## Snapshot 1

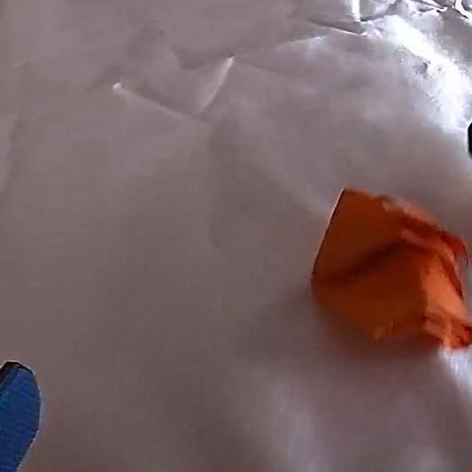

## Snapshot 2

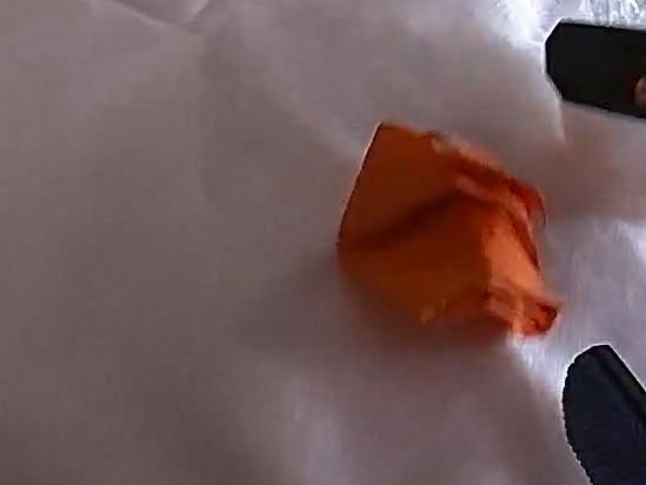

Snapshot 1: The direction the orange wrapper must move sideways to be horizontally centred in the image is left.
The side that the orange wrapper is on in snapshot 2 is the right.
